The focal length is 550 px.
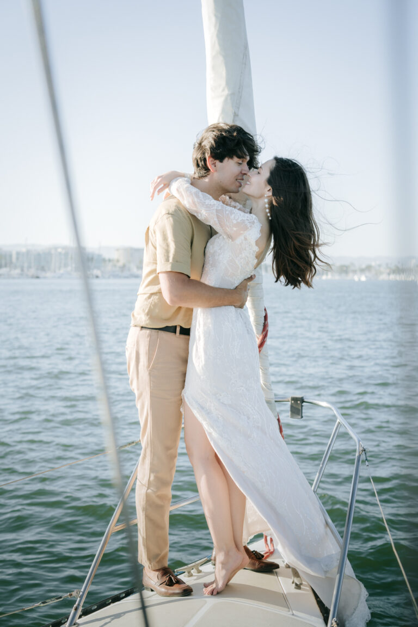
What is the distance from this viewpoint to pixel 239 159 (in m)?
2.13

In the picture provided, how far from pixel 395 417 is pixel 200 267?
8389 millimetres

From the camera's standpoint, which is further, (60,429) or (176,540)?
(60,429)

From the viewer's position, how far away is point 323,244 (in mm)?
2229

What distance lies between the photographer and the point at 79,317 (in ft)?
122

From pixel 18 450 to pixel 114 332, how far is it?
19.4 meters

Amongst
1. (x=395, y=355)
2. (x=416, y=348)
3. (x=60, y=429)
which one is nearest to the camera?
(x=416, y=348)

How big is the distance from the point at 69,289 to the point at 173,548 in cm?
6386

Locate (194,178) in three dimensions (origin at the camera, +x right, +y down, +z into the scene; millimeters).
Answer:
(-60, -544, 2209)

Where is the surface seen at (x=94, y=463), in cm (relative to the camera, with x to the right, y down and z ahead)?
(-138, 182, 662)

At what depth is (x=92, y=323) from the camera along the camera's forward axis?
91 centimetres

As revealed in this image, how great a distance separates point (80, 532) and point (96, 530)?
5.7 inches

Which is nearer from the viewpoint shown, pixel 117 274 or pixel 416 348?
pixel 416 348

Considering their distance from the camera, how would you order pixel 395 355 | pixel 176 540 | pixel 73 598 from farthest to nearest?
pixel 395 355
pixel 176 540
pixel 73 598

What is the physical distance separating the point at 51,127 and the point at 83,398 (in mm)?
11923

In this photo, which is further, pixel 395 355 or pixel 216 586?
pixel 395 355

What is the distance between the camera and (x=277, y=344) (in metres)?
23.1

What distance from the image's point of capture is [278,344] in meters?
23.2

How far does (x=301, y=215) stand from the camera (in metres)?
2.19

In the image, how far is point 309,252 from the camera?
223 centimetres

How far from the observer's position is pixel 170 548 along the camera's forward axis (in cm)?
443

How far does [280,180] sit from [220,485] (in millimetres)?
1210

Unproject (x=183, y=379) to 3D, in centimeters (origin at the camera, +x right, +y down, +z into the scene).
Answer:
(-10, 26, 219)
